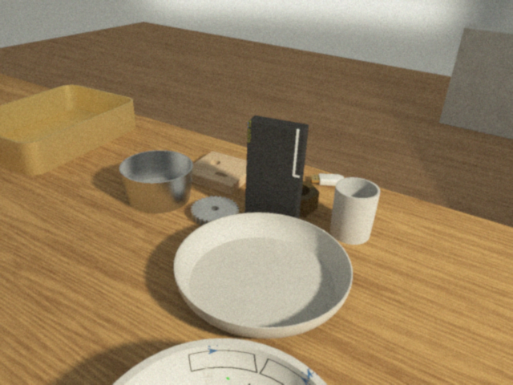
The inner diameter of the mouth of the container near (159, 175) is 70 mm.
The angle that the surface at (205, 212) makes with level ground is 0°.
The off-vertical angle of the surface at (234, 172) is 90°.
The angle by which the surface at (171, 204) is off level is 83°.
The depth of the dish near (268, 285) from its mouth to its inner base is 20 mm.
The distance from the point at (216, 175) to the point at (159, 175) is 62 mm.
